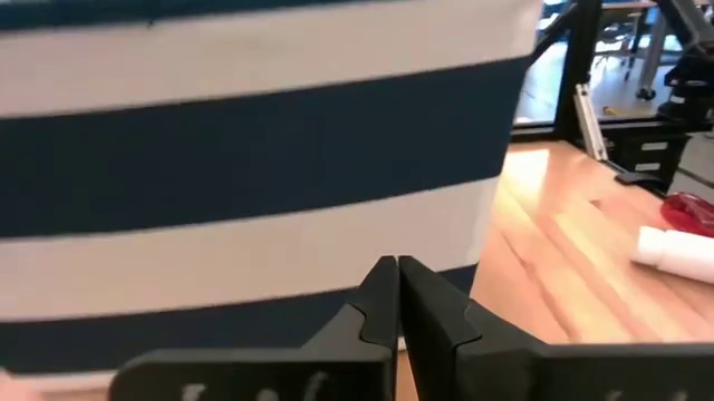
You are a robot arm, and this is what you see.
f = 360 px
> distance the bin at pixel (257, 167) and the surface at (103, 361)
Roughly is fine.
19 cm
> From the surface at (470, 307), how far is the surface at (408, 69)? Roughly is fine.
11 cm
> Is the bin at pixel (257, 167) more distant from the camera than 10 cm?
yes
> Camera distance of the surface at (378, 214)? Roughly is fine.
19 cm
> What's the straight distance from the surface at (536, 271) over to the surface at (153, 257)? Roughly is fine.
34 cm
